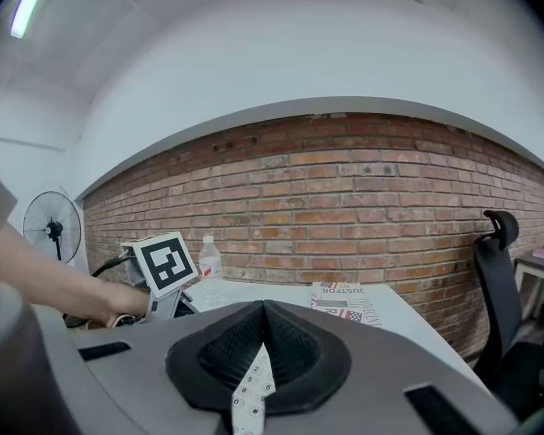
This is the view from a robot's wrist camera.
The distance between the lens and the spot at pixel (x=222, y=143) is 663 millimeters.
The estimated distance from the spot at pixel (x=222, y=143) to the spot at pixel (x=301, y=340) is 772 millimeters.
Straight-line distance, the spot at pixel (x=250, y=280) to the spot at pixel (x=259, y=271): 63 millimeters.
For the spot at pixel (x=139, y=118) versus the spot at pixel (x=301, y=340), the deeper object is the spot at pixel (x=139, y=118).
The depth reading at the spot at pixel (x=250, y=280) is 623 millimeters.
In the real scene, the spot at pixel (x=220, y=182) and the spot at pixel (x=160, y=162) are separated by 480 millimeters, point to point.
